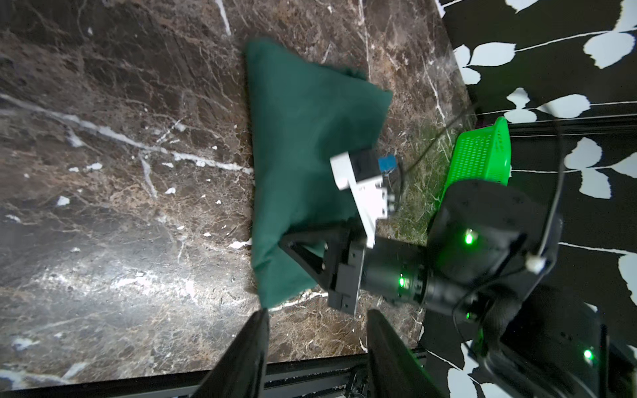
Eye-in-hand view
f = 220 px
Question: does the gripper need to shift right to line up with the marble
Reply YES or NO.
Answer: NO

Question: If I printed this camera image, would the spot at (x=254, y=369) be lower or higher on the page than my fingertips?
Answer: lower

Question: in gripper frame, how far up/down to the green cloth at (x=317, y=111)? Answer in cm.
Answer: 4.8 centimeters up

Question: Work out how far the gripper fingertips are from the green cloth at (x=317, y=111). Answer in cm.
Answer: roughly 23.7 centimeters

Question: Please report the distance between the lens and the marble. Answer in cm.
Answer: roughly 19.7 centimeters

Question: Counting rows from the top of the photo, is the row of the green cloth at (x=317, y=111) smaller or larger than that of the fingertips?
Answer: smaller

